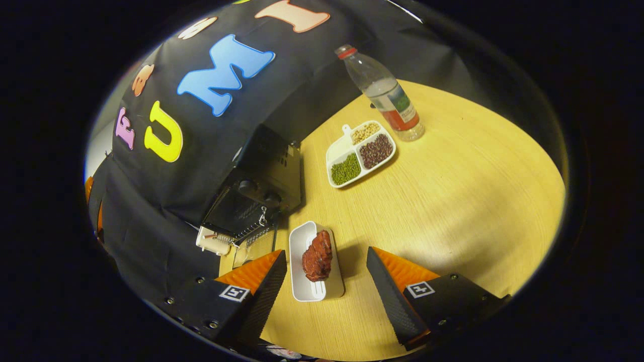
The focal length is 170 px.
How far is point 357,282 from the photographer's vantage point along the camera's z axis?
188 millimetres

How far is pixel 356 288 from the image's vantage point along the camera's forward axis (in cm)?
18.2

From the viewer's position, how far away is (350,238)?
24.2 cm

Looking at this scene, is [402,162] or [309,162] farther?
[309,162]

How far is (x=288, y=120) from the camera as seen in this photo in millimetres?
532

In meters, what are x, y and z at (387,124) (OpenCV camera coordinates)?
(0.141, -0.149, 0.310)

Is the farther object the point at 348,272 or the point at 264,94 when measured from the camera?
the point at 264,94

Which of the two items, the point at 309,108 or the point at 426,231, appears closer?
the point at 426,231

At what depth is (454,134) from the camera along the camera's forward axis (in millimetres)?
188

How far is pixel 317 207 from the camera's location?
342mm

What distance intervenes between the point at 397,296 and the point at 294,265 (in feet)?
0.712

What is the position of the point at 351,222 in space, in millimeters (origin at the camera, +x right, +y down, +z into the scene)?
(48, 72, 259)

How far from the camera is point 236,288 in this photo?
0.063m

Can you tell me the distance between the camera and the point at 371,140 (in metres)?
0.306

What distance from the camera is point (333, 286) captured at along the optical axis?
0.178 m

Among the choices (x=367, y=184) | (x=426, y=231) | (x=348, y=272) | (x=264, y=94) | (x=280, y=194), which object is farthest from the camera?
(x=264, y=94)

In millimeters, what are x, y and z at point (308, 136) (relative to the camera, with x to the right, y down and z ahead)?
(-55, -209, 586)

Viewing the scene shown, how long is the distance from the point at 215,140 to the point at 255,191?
1.491 ft

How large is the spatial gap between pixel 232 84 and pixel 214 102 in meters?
0.109

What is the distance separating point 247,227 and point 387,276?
410mm

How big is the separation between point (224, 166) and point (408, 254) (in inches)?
30.58

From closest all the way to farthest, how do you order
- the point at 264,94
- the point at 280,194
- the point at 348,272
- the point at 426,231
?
the point at 426,231
the point at 348,272
the point at 280,194
the point at 264,94

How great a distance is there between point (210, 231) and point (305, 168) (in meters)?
0.535
